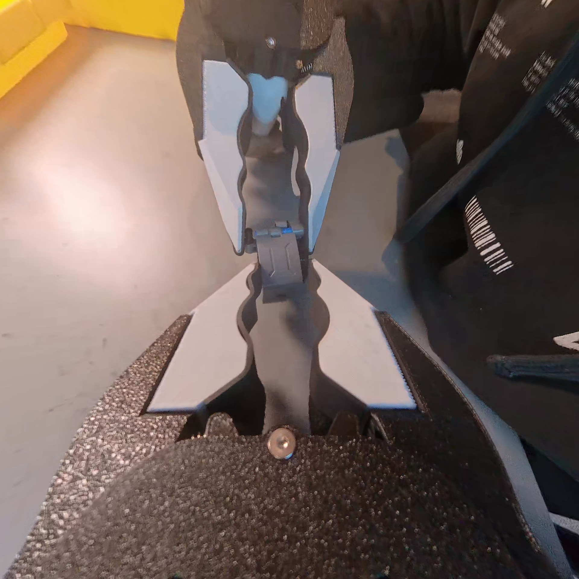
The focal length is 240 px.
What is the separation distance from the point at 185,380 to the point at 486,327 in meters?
0.170

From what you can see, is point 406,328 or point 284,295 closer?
point 284,295

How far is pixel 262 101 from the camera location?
16.1 cm

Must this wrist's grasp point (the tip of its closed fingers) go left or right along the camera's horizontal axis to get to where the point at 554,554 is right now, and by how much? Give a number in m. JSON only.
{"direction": "right", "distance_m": 0.143}

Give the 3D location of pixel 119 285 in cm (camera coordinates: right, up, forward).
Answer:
(-12.2, 0.3, 17.4)

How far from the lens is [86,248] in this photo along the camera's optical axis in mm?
184

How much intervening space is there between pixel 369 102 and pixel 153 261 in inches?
10.87

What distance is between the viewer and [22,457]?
0.128m

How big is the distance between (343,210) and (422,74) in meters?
0.177

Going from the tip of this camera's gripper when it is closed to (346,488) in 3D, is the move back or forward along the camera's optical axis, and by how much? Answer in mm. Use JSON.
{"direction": "back", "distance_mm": 107}

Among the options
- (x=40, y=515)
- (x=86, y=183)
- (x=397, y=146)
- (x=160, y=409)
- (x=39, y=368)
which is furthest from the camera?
(x=397, y=146)

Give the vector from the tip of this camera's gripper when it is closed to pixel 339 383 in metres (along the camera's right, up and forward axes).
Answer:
(0.014, -0.041, -0.084)

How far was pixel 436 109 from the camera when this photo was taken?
31.2 cm

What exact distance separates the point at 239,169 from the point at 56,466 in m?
0.187

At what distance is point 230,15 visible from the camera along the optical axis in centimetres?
12.6

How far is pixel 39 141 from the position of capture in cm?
22.6

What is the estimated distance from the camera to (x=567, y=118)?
0.117 meters

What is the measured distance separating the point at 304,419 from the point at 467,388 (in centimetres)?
11.5

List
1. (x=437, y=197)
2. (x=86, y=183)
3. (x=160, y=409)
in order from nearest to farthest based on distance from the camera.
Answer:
1. (x=160, y=409)
2. (x=437, y=197)
3. (x=86, y=183)

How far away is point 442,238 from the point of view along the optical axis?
192mm

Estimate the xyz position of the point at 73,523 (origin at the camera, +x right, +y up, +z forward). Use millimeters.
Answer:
(-39, -43, 44)

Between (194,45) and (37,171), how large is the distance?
0.190 meters

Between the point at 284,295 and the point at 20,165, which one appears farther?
the point at 20,165

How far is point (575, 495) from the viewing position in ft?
0.467

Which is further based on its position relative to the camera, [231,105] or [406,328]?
[406,328]

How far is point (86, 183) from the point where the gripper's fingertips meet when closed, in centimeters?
20.1

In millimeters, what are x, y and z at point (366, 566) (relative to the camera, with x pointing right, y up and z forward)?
(12, -43, 38)
